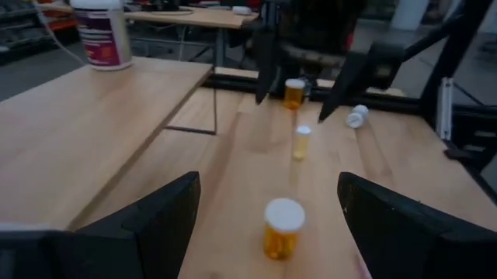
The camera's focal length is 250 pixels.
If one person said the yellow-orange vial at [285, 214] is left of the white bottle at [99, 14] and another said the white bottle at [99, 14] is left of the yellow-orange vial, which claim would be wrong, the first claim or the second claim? the first claim
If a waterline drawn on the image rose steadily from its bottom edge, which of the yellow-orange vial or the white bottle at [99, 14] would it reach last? the white bottle
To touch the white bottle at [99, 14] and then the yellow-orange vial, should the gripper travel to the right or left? right
